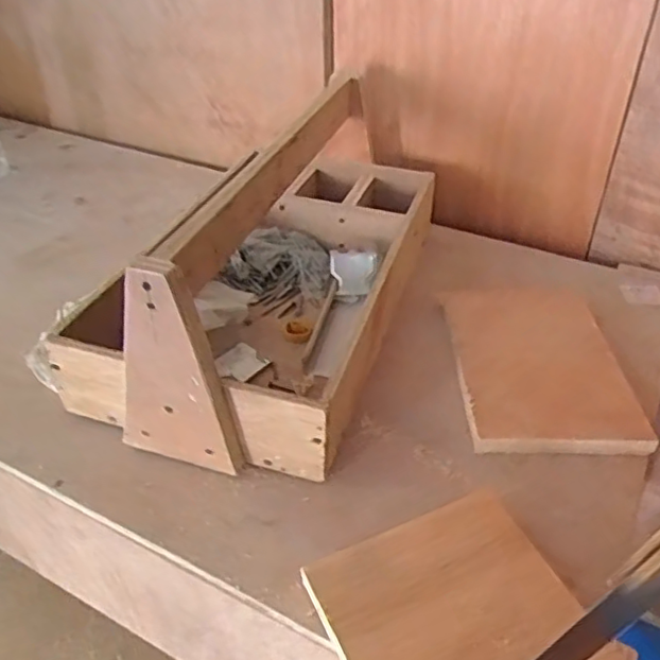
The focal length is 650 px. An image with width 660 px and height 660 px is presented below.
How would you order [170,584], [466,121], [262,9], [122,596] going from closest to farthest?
[170,584]
[122,596]
[466,121]
[262,9]

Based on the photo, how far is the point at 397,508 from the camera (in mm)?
551

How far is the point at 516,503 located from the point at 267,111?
0.71m

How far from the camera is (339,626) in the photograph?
449mm

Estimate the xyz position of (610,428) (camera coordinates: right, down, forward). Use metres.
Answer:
(0.259, 0.090, 0.594)

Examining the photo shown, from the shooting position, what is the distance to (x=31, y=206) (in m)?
0.97

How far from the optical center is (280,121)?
40.28 inches

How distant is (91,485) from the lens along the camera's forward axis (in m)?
0.57

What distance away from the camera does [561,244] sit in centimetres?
87.8

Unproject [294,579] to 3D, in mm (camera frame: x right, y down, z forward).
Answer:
(-27, 191, 493)

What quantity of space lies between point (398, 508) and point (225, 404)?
0.563 ft

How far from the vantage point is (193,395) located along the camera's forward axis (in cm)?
52.4

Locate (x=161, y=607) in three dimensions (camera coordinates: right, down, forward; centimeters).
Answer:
(-16.0, 26.4, 61.4)

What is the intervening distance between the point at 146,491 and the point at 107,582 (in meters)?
0.16

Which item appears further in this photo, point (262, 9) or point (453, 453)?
point (262, 9)

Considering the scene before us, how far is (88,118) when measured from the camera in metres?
1.14

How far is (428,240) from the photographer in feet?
2.90

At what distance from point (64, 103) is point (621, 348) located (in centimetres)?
95.0

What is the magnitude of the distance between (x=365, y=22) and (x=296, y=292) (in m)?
0.38

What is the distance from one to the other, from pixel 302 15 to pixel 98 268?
0.46 m

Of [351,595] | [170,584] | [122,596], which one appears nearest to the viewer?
[351,595]

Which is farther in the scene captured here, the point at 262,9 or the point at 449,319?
the point at 262,9
